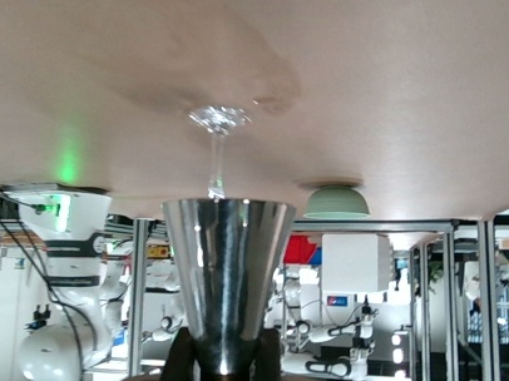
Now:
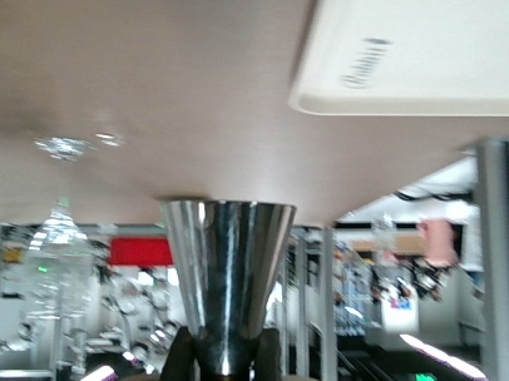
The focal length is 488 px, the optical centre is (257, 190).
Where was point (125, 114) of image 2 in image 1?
[295, 66]
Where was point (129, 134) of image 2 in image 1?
[289, 97]
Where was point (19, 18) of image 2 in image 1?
out of view
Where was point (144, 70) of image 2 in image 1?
out of view
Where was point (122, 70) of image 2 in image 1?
out of view
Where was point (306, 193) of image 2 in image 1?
[477, 175]
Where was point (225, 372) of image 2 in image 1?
moved
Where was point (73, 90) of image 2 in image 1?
[241, 32]
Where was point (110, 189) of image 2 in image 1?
[256, 176]
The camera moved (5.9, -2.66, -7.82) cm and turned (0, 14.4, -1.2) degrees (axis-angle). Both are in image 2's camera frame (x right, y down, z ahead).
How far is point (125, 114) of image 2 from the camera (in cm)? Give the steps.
Same point in image 1: (295, 66)
Lens distortion: small
Without the rotation = (295, 66) rotated by (0, -14.4, 1.2) degrees = (174, 64)
Shift in y = 64 - 114 = -50 px
Pixels from centre = 64 - 190 = -126 px
Depth = (focal length * move down - pixels from centre * move ahead) / shift = (488 * (-2.66) - (-126) * (-7.82)) / (-50) = (-1298.08 - 985.32) / (-50) = -2283.4 / (-50) = 45.7 cm
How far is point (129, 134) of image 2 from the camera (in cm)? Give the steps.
Same point in image 1: (289, 97)
Lens distortion: small
Without the rotation = (289, 97) rotated by (0, -14.4, 1.2) degrees = (167, 95)
Shift in y = 95 - 134 = -39 px
Pixels from centre = 95 - 190 = -95 px
Depth = (focal length * move down - pixels from centre * move ahead) / shift = (488 * (-2.66) - (-95) * (-7.82)) / (-39) = (-1298.08 - 742.9) / (-39) = -2040.98 / (-39) = 52.3 cm
